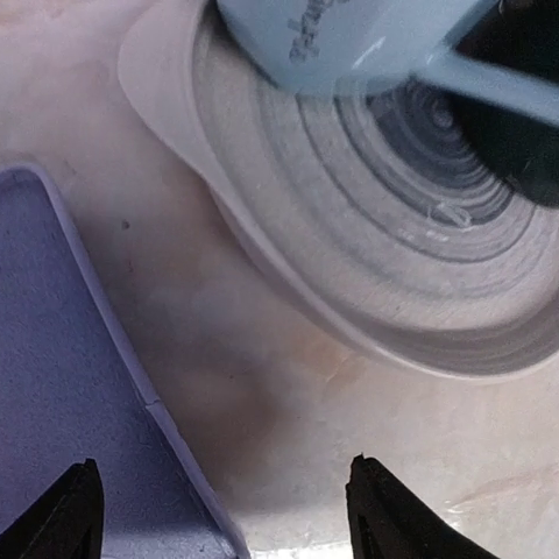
**Tell me the along-axis distance from the gripper's tips to the dark mug near (x=542, y=163). Reply in plain English.**
About 4.7 cm, forward only.

**Compute the distance along the gripper's forward axis from the finger tips to the light blue mug near (x=346, y=34). Reply in plain English.**
3.2 cm more.

**teleop check: sideways distance from claw to the dark mug near (x=542, y=163)? Reply in plain English.**
Something like 10.6 cm to the right.

**Is the empty lilac phone case near (x=21, y=373) on the gripper's right or left side? Reply in plain English.**
The answer is left.

**The gripper should point straight at the pale plate near (x=369, y=290). How far must it move in each in-plane direction? Reply in plain English.**
Go 4.4 cm to the right and 3.2 cm up.

